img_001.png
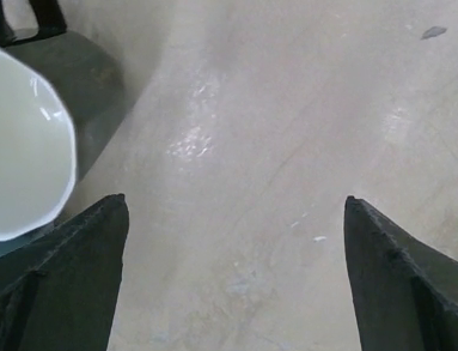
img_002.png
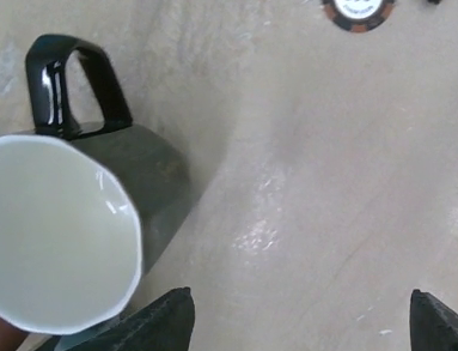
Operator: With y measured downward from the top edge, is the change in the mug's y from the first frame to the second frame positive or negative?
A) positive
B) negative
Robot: A
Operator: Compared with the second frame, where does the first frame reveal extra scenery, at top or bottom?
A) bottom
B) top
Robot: A
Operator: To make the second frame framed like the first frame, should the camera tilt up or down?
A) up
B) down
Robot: B
